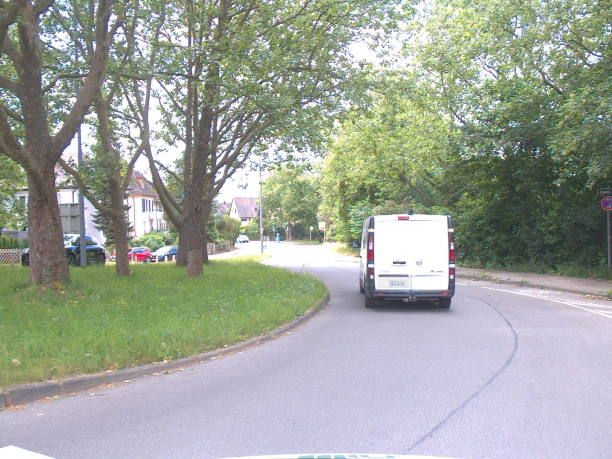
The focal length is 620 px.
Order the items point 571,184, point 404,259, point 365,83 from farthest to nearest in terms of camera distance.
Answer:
point 571,184 → point 365,83 → point 404,259

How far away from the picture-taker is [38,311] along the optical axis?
9.59 meters

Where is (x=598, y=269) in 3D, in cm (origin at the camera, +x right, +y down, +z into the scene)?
(946, 124, 1985)

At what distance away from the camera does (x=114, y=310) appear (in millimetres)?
9883

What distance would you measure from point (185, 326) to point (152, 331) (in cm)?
106

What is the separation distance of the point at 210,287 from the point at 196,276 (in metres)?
4.16

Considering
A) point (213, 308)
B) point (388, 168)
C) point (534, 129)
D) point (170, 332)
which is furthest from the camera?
point (388, 168)

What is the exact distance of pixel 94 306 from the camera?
10.3 metres

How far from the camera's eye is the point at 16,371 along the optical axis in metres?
5.77

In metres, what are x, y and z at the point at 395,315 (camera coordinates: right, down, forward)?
(1.72, 1.58, 11.86)

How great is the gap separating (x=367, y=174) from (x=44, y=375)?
123 feet

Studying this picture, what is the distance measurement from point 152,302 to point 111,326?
3.14m

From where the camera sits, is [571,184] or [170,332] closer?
[170,332]

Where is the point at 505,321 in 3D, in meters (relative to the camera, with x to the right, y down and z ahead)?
(3.56, 1.57, 10.98)

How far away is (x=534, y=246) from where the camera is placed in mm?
23302

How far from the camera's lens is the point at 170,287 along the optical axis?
15199mm

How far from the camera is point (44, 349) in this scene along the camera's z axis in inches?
249

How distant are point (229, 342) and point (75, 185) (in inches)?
532

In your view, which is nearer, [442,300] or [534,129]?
[442,300]

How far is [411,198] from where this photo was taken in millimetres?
40179

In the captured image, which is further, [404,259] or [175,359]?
[404,259]

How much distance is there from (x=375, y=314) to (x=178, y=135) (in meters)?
21.4

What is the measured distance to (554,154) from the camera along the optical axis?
1900 cm
